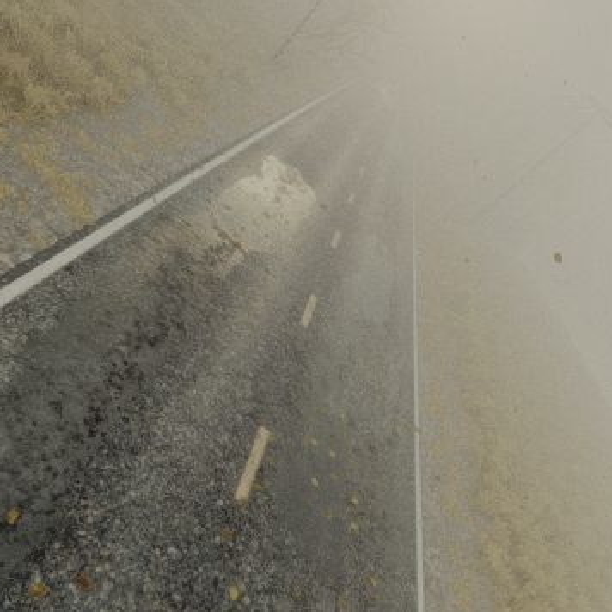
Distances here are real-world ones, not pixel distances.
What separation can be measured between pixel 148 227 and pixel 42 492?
5.56m

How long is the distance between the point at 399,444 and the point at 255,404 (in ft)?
13.0

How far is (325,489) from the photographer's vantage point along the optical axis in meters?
8.40

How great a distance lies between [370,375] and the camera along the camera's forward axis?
1223 centimetres

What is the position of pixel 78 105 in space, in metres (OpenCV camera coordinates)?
(-4.25, -3.79, 11.73)

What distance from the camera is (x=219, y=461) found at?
730 cm

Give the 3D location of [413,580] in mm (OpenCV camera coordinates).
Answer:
(1766, 4488, 8496)

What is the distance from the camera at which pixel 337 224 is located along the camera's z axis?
58.0 ft

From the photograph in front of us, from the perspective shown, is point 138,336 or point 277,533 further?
point 138,336

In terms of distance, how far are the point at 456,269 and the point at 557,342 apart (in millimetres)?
14542

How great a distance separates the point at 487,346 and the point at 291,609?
1739 cm

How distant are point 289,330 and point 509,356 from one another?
14870mm

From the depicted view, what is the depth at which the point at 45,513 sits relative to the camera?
543 centimetres

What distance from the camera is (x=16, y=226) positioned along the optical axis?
8.24 metres

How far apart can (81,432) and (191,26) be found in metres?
18.4

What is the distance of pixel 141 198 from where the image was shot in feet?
35.3

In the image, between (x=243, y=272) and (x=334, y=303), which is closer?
(x=243, y=272)

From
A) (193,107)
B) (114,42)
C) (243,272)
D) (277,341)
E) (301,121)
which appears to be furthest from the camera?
(301,121)

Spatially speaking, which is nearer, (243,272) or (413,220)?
(243,272)

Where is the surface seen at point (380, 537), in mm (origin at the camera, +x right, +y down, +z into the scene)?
(1236, 3773, 8597)

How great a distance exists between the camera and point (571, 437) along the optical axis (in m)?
21.8

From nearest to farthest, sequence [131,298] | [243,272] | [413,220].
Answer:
1. [131,298]
2. [243,272]
3. [413,220]
